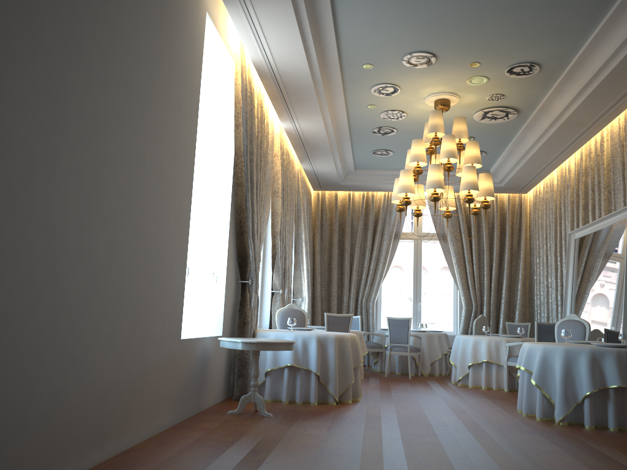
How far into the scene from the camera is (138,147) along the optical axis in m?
4.04

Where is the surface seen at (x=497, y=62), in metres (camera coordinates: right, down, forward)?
(2.33, -2.19, 6.88)

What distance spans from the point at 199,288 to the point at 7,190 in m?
3.95

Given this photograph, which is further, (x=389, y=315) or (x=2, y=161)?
(x=389, y=315)

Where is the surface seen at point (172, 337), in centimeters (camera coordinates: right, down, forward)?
(-125, 91, 483)

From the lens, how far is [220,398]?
635 centimetres

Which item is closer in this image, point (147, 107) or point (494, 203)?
point (147, 107)

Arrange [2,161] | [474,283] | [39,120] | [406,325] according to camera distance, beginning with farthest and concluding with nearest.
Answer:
[474,283] > [406,325] > [39,120] > [2,161]

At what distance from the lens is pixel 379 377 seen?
32.6 feet

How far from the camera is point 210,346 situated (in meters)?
5.95

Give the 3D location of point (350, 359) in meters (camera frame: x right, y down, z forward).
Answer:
(0.46, 1.55, 6.75)

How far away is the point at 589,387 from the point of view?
567 centimetres

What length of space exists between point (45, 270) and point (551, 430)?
4.90 m

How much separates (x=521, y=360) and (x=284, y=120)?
191 inches

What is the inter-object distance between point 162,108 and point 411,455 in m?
3.41

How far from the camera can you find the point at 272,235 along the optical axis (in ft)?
29.8

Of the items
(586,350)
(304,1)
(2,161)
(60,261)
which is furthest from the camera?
(586,350)

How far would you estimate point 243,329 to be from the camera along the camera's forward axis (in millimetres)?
6741

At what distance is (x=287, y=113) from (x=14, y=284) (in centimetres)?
600

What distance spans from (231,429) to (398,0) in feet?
14.9

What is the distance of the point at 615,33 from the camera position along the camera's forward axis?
19.6 ft

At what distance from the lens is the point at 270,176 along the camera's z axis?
27.2 feet

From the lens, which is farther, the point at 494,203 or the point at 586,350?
the point at 494,203
